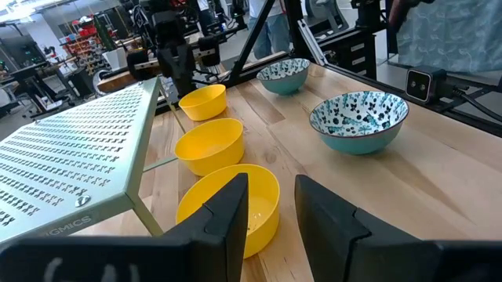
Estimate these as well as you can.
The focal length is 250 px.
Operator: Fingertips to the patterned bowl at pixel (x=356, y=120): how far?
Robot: About 0.33 meters
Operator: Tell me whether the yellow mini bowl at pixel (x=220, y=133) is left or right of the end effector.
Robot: Left
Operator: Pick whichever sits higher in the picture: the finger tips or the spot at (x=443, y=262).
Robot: The finger tips
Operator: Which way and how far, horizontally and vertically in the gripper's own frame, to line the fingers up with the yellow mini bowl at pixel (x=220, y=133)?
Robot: Left by 0.07 meters, then down by 0.09 meters
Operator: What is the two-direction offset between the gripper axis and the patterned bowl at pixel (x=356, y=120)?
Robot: Right by 0.15 meters, then down by 0.05 meters
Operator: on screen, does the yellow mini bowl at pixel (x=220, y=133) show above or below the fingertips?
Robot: Above
